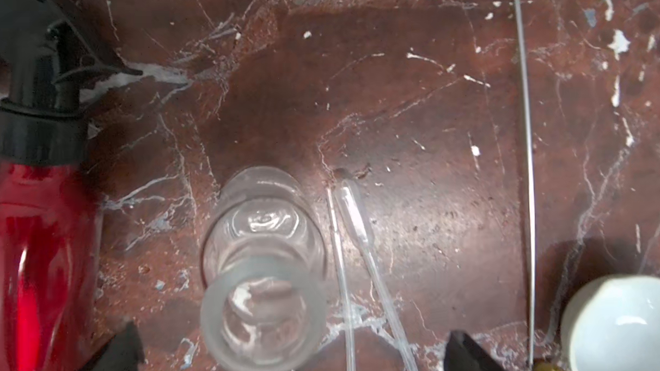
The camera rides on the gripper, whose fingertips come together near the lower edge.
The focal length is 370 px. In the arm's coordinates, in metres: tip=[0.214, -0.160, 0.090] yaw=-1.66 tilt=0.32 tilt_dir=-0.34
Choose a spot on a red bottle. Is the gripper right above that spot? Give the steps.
Red bottle: pixel (28, 217)
Going straight down, the gripper lands at: (282, 319)
Gap right in the picture ≈ -0.089 m
Gap up in the picture ≈ 0.020 m
Picture right, in the arm's axes = (cos(yaw), sin(yaw)) = (cos(-1.66), sin(-1.66)) = (-0.089, -0.996)
Picture up, in the arm's axes = (-sin(yaw), cos(yaw)) = (0.996, -0.089)
Move = gap right × picture right + gap up × picture up = -0.089 × (-0.089, -0.996) + 0.020 × (0.996, -0.089) = (0.028, 0.087) m
Target = tip + move = (0.214, -0.160) + (0.028, 0.087) = (0.242, -0.073) m
Length of the move = √(0.028² + 0.087²) = 0.091 m
Lined up (within 0.02 m)? 0.091 ≥ 0.02, so no
